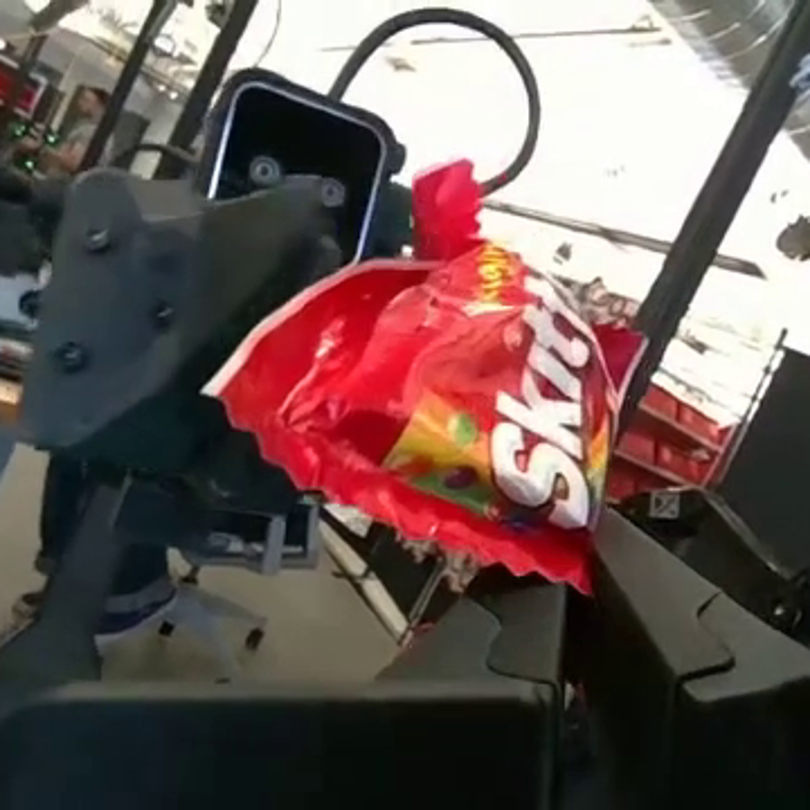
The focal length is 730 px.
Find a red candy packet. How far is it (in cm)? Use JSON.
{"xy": [424, 383], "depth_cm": 8.8}
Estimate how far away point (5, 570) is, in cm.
188.2
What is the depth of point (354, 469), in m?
0.09
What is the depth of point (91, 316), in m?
0.15
